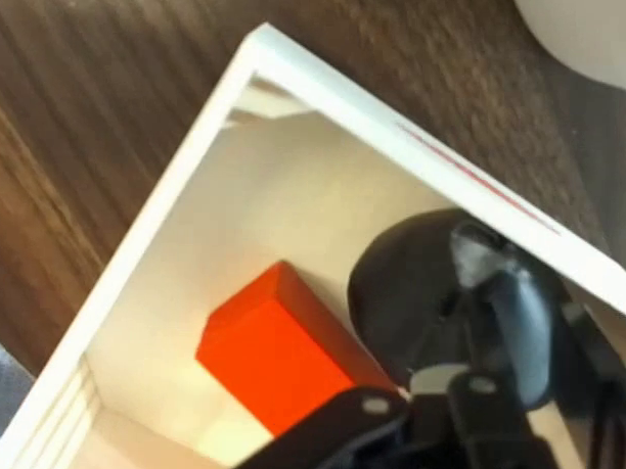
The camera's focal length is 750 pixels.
- deeper of the spot at pixel (x=623, y=127) and the spot at pixel (x=325, y=112): The spot at pixel (x=623, y=127)
- the spot at pixel (x=445, y=313) range from camera: 6.5 inches
- 3D distance between the spot at pixel (x=623, y=127) and the spot at pixel (x=258, y=178): 4.3 inches
- the spot at pixel (x=597, y=461)-to-spot at pixel (x=70, y=13) depth gap: 2.8 inches
